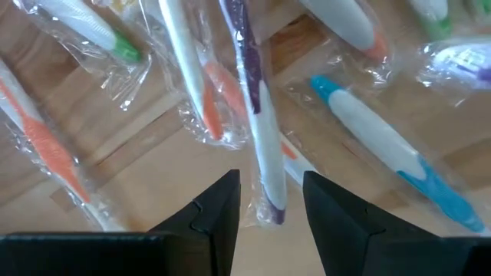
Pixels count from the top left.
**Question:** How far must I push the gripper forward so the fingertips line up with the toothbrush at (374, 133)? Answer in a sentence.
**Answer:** The fingertips would draw even with the toothbrush at (374, 133) after a forward move of 19 mm.

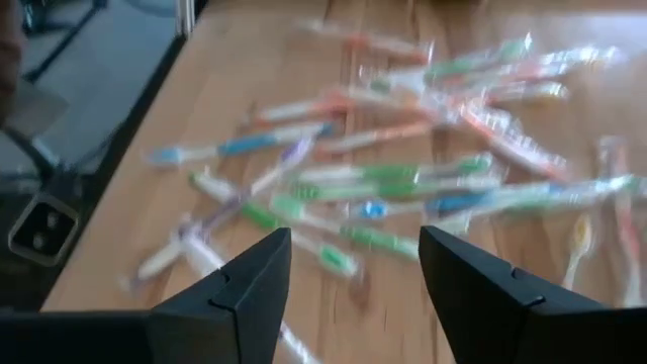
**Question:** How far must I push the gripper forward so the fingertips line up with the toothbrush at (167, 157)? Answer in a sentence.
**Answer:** The fingertips would draw even with the toothbrush at (167, 157) after a forward move of 220 mm.

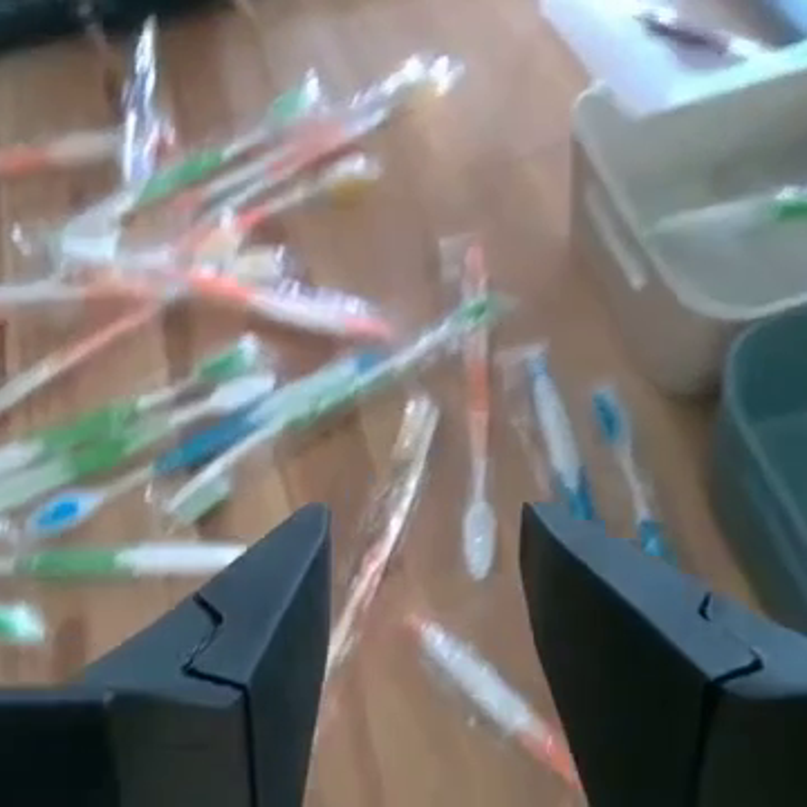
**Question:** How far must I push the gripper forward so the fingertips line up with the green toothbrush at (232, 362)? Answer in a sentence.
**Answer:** The fingertips would draw even with the green toothbrush at (232, 362) after a forward move of 249 mm.

